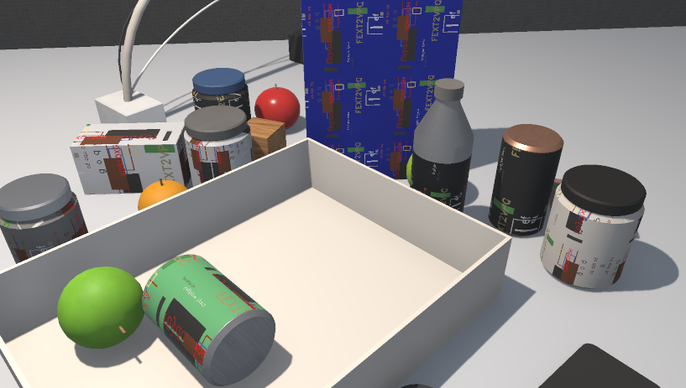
Looking through the camera, the jar at pixel x=217, y=142 is about 66.8 cm away.
The scene depth at the box at pixel x=130, y=156 is 69.7 cm.
From where the picture was taken, the can at pixel x=208, y=319 is about 43.7 cm away.
As the crow flies, the bottle at pixel x=443, y=147 to the box at pixel x=130, y=156 is 40.5 cm.
The distance separating the point at x=505, y=218 and the can at pixel x=208, y=319 is roughly 37.0 cm.
The distance between the lens and the point at x=363, y=217 is 67.6 cm.
Measured point to point, the jar at pixel x=217, y=142 and the point at x=363, y=217 are 20.6 cm apart.
